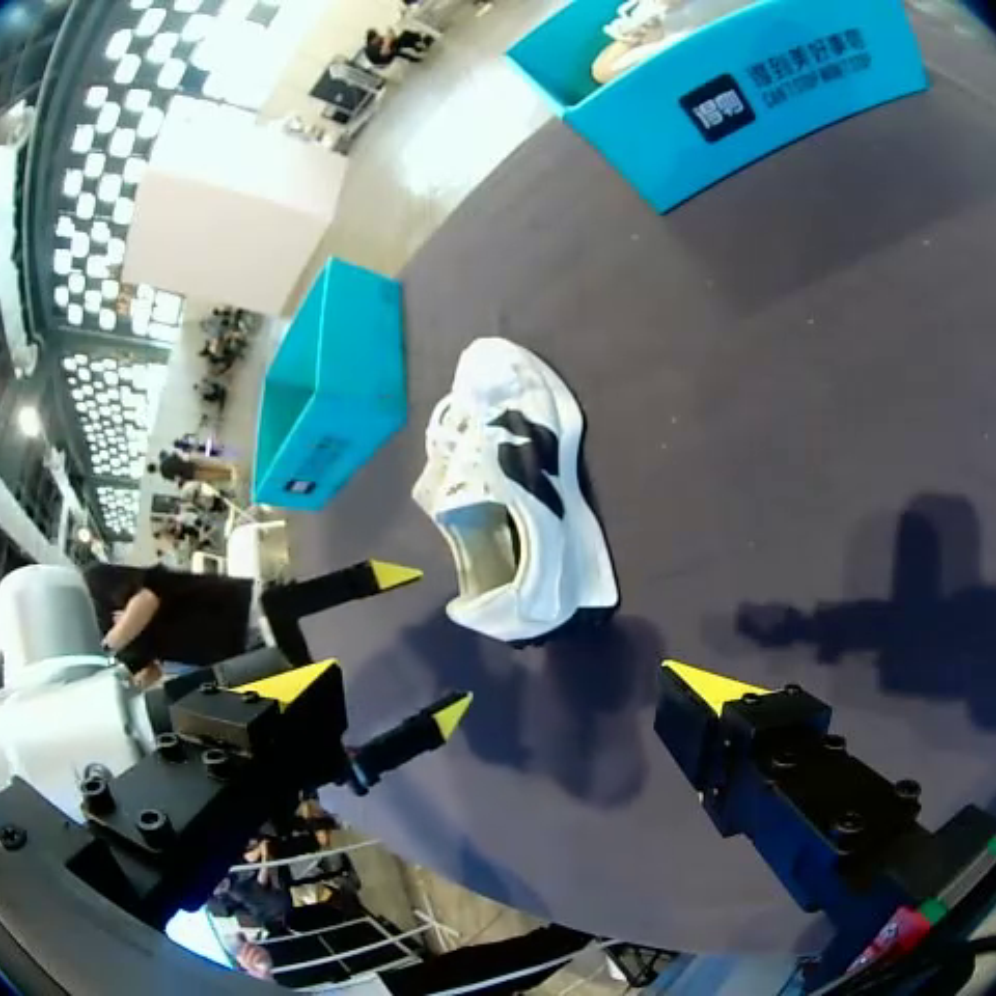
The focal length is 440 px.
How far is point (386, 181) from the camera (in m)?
3.305
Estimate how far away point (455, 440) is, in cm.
33.5
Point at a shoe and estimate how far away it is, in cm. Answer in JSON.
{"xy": [499, 486], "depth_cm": 29.6}
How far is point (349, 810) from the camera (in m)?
0.658
